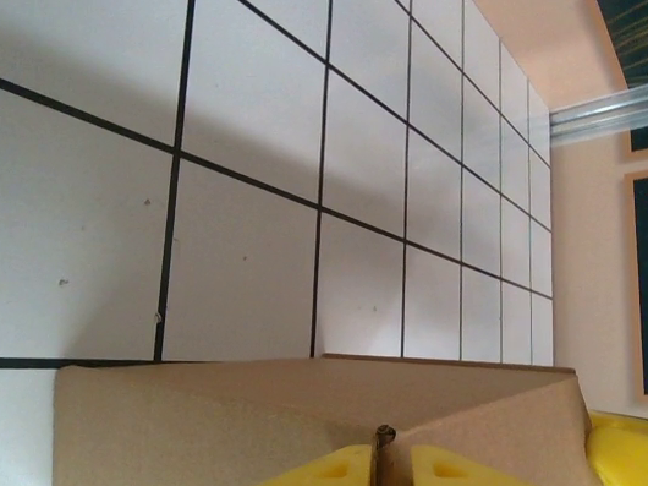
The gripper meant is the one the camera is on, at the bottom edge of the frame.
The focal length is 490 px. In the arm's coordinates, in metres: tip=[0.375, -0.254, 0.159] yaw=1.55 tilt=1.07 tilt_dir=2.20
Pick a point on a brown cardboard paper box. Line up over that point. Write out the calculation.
Brown cardboard paper box: pixel (155, 441)
Where the gripper would land: (231, 442)
Gap right in the picture ≈ 0.004 m
Gap up in the picture ≈ -0.006 m
Picture right, in the arm's axes = (cos(yaw), sin(yaw)) = (cos(1.55), sin(1.55)) = (0.021, 1.000)
Picture up, in the arm's axes = (-sin(yaw), cos(yaw)) = (-1.000, 0.021)
Move = gap right · picture right + gap up · picture up = 0.004 · (0.021, 1.000) + (-0.006) · (-1.000, 0.021) = (0.006, 0.004) m
Goal = tip + move = (0.375, -0.254) + (0.006, 0.004) = (0.381, -0.250) m
Distance to move = √(0.006² + 0.004²) = 0.007 m
Lined up before the move (within 0.02 m)? 0.007 < 0.02, so yes
